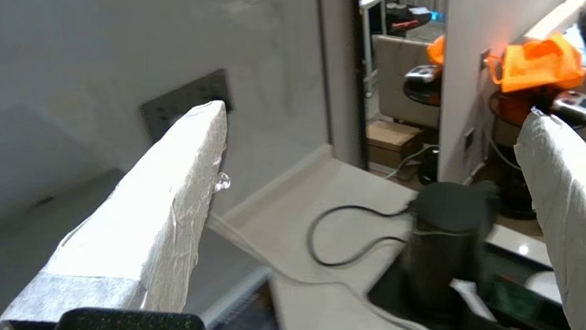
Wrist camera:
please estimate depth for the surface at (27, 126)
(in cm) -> 61.5 centimetres from the camera.
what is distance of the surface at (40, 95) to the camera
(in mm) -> Roughly 614 millimetres.
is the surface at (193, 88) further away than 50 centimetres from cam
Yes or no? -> Yes.
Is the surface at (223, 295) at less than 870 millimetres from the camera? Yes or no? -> Yes.
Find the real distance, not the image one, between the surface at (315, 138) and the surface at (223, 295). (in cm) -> I'd say 66.6 centimetres.
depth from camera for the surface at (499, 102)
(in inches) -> Roughly 73.0 inches.
